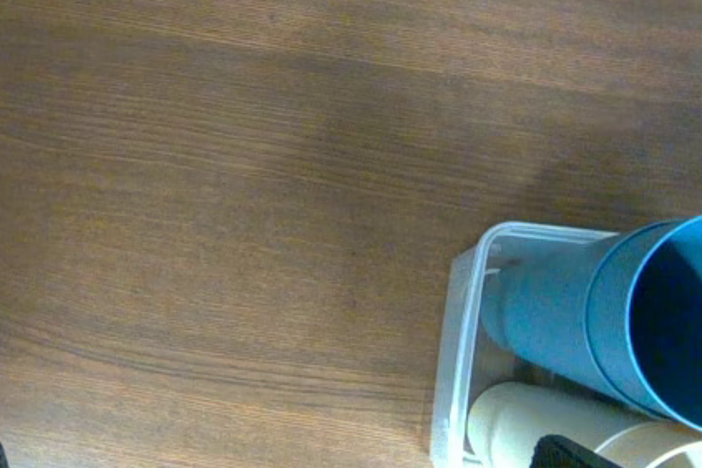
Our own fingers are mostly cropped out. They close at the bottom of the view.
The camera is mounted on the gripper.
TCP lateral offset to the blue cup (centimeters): 21.3 to the right
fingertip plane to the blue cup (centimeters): 18.9
